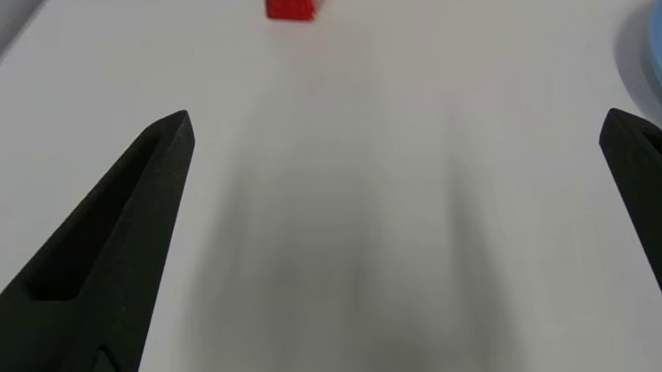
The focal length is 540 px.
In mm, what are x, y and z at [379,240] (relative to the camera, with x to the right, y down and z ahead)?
(22, 25, 249)

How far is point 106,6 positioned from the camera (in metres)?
0.390

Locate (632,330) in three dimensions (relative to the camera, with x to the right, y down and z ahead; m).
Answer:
(0.120, 0.058, 0.212)

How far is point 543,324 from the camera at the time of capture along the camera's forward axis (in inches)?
8.54

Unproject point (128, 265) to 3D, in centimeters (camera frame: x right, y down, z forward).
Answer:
(-3.2, 1.2, 8.9)

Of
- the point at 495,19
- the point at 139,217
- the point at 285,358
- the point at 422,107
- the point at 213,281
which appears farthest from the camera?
the point at 495,19

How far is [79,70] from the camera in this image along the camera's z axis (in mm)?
346

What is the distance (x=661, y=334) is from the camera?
0.210m

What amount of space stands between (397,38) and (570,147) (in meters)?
0.129

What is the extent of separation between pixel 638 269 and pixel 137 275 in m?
0.214

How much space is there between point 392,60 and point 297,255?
14.4 cm

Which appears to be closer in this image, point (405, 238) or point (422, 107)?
point (405, 238)

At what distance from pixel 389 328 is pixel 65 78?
0.839 feet

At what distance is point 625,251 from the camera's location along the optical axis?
0.233 metres

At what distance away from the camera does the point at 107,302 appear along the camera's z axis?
0.267ft

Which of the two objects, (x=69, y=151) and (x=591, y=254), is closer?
(x=591, y=254)

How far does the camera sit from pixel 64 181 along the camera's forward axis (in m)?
0.288

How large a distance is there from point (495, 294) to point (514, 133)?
0.096 m

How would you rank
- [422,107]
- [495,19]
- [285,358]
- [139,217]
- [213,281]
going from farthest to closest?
[495,19]
[422,107]
[213,281]
[285,358]
[139,217]

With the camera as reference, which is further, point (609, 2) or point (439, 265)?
point (609, 2)

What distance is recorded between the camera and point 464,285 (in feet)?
0.758

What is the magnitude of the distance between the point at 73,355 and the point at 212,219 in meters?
0.195

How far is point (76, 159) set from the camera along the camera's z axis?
297 millimetres
